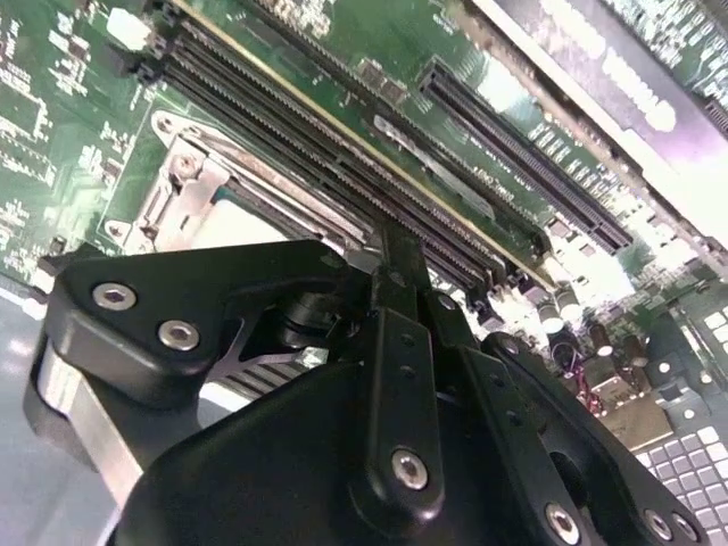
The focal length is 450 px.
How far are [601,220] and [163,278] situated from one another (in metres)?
0.134

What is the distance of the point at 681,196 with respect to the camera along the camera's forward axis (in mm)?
77

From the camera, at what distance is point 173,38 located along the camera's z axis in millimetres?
132

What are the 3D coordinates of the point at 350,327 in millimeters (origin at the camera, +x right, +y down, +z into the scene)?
(-3, 15, 119)

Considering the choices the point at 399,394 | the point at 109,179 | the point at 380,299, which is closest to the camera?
the point at 399,394

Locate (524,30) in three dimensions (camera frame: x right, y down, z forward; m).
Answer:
(0.024, -0.035, 0.065)

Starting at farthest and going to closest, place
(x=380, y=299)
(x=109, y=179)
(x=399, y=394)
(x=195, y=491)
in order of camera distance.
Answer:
(x=109, y=179)
(x=380, y=299)
(x=399, y=394)
(x=195, y=491)

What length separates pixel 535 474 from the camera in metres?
0.073

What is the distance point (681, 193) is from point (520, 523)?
6.1 cm

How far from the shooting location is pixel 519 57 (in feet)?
0.221

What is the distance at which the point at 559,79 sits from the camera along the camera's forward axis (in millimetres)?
68

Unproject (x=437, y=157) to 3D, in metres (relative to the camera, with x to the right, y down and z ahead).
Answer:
(0.025, -0.038, 0.152)

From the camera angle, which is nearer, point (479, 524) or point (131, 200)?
point (479, 524)

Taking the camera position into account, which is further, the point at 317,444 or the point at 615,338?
the point at 615,338

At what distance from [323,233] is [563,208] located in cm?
8.5

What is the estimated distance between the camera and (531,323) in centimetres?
19.3

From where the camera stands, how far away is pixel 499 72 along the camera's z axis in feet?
0.439

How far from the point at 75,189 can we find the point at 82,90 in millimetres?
42

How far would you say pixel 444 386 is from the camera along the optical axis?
10.3 centimetres

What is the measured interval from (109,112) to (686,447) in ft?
0.787

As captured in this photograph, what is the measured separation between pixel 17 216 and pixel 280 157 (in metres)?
0.123

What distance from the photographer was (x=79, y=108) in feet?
0.510

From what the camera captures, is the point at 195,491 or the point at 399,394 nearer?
the point at 195,491
